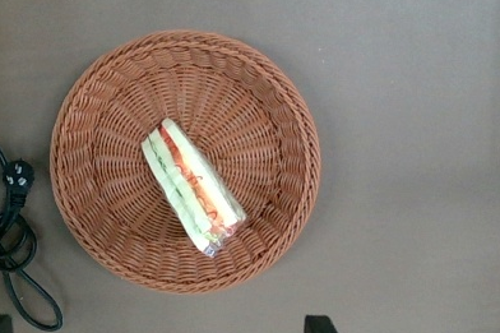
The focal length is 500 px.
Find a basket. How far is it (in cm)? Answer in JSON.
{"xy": [101, 95], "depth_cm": 54.4}
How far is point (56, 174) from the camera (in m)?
0.540
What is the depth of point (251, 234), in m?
0.586
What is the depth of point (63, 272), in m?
0.628
